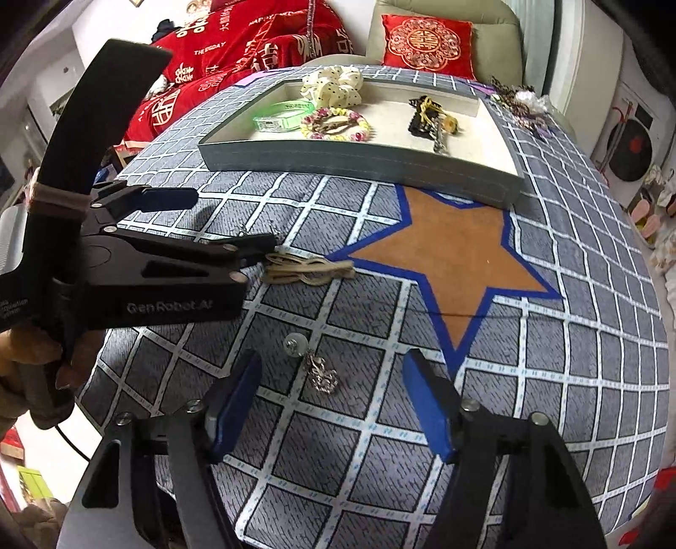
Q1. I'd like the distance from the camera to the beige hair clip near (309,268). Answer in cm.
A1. 15.1 centimetres

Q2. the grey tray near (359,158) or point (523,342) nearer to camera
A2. Point (523,342)

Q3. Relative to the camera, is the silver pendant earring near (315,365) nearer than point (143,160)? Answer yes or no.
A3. Yes

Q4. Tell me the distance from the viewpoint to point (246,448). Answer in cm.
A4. 10.7 centimetres

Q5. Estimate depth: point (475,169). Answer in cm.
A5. 15.0 centimetres

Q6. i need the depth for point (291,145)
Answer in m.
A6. 0.182 metres

